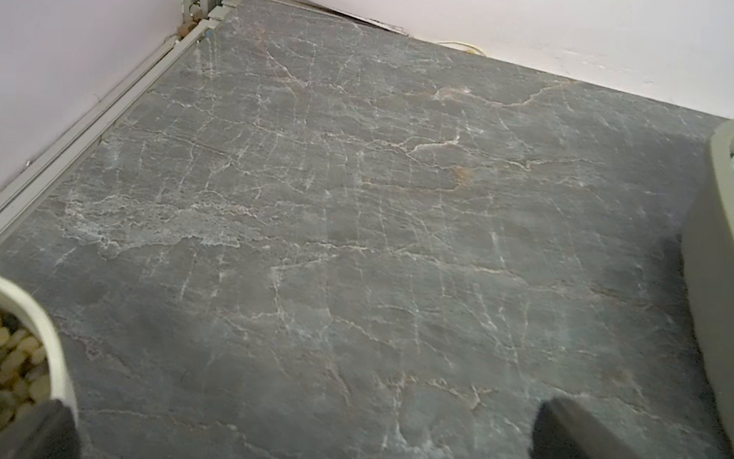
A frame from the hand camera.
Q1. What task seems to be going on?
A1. No clear task is visible, though the gripper may be about to move something between the two pale containers.

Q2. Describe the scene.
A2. A grey, marble-patterned surface with pale veins fills most of the view, with pale walls along the back and left. A white, round-rimmed container holding small yellowish, pebble-like pieces is at the lower left, and part of another pale container is at the right edge. Dark, blurry gripper tips show at the bottom.

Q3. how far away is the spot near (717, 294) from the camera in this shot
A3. That's 24.3 centimeters.

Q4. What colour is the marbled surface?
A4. It is grey with paler veins.

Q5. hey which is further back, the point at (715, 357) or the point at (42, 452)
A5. The point at (715, 357).

